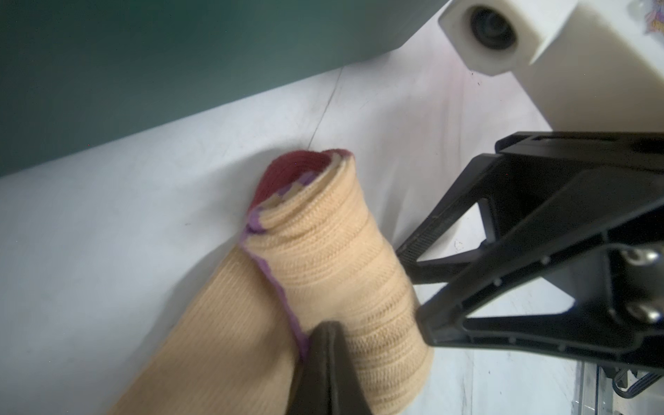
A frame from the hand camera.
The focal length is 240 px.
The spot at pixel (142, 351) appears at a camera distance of 76 mm.
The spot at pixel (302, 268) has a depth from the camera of 79 mm.
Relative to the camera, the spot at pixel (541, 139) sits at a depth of 120 mm.
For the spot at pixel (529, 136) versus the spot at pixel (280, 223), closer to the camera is the spot at pixel (280, 223).
